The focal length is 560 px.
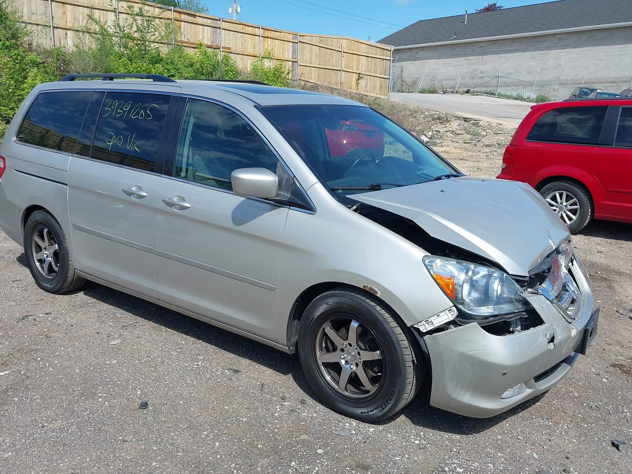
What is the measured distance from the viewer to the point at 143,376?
3.79 meters

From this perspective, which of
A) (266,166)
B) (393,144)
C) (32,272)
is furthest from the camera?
(32,272)

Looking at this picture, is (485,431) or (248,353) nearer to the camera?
(485,431)

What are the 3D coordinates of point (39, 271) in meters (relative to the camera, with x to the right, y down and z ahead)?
(-2.59, 0.32, 5.24)

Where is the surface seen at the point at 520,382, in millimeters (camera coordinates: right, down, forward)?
(1099, 783, 3003)

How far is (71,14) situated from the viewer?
16.9 m

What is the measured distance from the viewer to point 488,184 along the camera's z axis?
415cm

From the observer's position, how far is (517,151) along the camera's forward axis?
8249 millimetres

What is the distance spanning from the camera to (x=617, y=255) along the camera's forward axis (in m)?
6.96

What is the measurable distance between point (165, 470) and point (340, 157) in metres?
2.20

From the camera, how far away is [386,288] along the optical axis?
300cm

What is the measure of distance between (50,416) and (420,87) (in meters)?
48.6

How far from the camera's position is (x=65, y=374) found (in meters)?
3.80

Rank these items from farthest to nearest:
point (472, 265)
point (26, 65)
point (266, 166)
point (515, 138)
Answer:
point (26, 65), point (515, 138), point (266, 166), point (472, 265)

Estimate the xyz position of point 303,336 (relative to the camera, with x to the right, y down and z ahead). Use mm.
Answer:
(-76, 608, 3413)

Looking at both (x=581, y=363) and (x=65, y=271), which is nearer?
(x=581, y=363)

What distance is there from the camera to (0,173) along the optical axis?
211 inches

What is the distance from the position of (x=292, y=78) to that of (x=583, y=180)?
18.0 m

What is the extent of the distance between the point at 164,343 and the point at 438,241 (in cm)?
231

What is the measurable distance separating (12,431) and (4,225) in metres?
2.90

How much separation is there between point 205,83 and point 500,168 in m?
11.1

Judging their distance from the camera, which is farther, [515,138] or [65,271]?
[515,138]

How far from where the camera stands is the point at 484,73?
1772 inches
